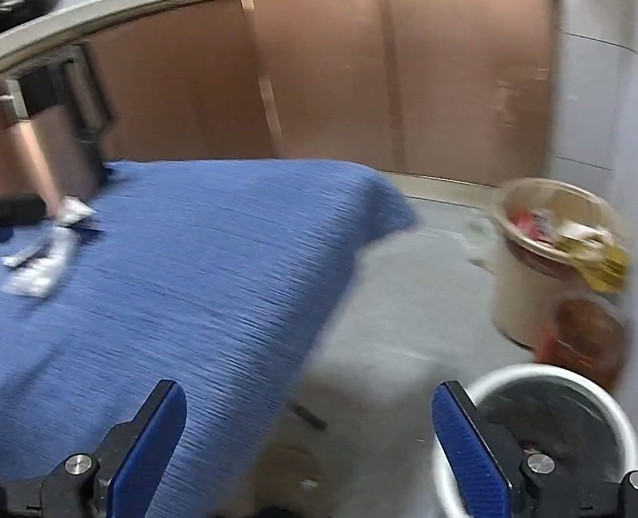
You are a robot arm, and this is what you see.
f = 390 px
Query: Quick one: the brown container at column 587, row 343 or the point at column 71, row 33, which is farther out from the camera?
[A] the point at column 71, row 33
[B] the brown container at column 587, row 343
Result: [A]
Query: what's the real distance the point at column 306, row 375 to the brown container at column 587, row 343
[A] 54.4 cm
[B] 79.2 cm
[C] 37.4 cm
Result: [A]
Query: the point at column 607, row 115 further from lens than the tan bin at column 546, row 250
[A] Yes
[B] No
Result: [A]
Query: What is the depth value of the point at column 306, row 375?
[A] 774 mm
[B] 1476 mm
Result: [A]
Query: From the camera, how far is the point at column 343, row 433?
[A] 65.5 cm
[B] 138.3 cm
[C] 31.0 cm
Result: [A]
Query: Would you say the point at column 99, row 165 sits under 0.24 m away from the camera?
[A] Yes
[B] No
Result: [B]
